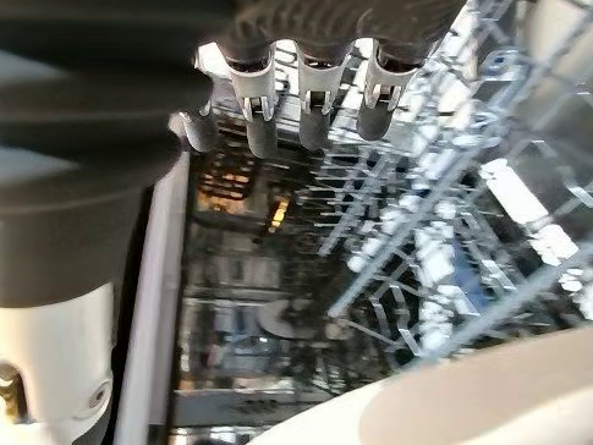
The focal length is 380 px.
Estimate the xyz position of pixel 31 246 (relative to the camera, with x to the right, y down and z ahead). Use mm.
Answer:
(-39, 3, 53)

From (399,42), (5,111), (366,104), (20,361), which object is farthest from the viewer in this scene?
(366,104)

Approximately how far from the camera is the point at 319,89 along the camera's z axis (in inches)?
5.78

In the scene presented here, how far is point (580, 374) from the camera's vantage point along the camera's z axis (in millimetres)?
128

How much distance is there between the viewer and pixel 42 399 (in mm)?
71

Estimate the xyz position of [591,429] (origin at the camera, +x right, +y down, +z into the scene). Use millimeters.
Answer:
(94, 66, 126)

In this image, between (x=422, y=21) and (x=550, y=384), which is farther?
(x=550, y=384)

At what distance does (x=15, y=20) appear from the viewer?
0.040 meters

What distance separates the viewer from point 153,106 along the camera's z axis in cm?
5.5

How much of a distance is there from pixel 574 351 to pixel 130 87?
15.2 cm

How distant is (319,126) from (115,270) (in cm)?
12.3

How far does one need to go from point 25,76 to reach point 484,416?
14.7 cm

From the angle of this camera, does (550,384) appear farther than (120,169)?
Yes

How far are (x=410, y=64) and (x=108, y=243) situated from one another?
0.106 metres

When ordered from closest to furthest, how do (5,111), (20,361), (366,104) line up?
(5,111), (20,361), (366,104)

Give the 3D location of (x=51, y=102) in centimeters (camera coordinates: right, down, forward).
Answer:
(-2.9, -1.4, 4.5)

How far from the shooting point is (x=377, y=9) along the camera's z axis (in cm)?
8.0

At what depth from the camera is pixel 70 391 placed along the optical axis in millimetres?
74

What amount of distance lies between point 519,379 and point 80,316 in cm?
13.4

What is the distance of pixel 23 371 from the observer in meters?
0.066

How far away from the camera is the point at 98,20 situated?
0.146 feet

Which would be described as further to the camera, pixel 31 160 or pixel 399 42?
pixel 399 42
